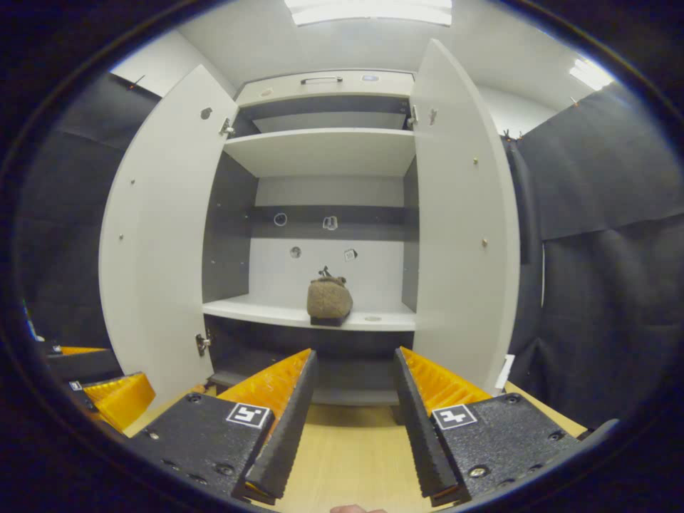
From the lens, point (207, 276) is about 47.8 cm away.
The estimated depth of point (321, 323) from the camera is 37.3 cm.
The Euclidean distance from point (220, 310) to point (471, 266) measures 46.5 cm.
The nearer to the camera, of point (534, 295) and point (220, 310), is point (220, 310).
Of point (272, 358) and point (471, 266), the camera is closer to point (471, 266).
